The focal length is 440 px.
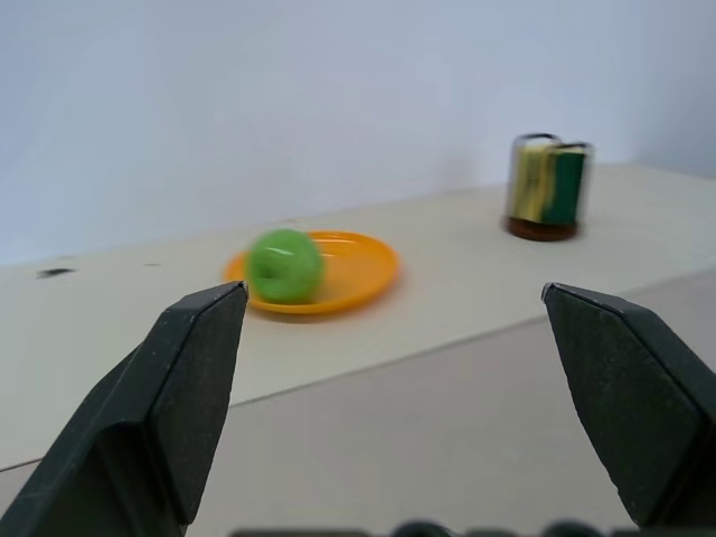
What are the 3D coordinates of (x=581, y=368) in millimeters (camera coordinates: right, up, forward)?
(44, -19, 87)

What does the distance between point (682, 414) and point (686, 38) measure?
1148 mm

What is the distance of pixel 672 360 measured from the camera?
2.62 inches

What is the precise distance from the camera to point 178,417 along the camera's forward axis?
6.6 cm

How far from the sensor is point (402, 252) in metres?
0.567

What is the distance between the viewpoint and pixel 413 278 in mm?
503

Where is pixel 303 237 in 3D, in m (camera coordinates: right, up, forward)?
(-0.057, 0.034, 0.445)

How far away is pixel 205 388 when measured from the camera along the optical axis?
76 millimetres

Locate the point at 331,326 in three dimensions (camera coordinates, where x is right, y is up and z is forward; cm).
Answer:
(-2.7, -5.2, 42.0)

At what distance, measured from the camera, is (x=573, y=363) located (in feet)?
0.293

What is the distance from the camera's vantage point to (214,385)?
0.264 ft

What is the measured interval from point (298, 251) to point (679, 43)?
0.954m

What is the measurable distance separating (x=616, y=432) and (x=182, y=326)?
0.076m

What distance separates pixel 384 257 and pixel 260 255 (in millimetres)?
158

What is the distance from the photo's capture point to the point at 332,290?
475 mm

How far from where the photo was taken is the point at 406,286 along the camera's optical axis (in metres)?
0.484

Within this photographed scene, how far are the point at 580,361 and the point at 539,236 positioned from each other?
53.4 cm

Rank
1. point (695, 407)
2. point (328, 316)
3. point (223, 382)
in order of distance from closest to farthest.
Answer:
point (695, 407) → point (223, 382) → point (328, 316)

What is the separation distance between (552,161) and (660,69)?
564mm

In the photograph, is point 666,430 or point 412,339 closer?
point 666,430

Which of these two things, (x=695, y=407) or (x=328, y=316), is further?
(x=328, y=316)

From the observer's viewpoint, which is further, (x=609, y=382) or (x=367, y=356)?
(x=367, y=356)

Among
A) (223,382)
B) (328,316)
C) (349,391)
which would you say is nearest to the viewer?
(223,382)
